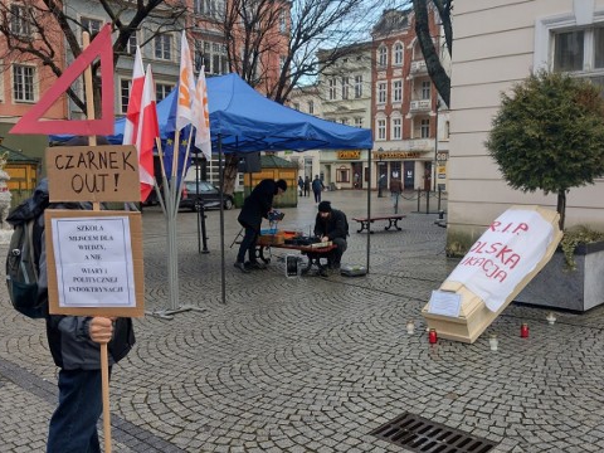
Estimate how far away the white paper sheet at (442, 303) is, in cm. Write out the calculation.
Edge pixels: (427, 304), (460, 304)
Actual span ≈ 32.2 cm
Apparent span = 460 − 427 = 33 px
Focal length ≈ 560 px
Distance = focal length × actual span ÷ apparent span = 560 × 32.2 ÷ 33 = 546.4 cm
